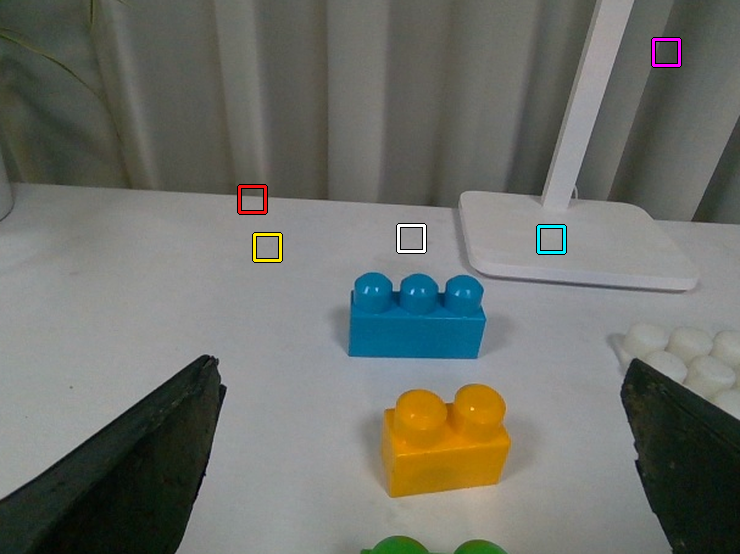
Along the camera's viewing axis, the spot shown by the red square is 58 centimetres out.
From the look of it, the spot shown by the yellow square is 49 centimetres from the camera.
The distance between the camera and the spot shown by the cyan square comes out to 49 centimetres.
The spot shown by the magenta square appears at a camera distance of 56 centimetres.
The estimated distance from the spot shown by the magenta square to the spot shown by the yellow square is 50 centimetres.
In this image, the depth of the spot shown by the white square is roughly 52 centimetres.
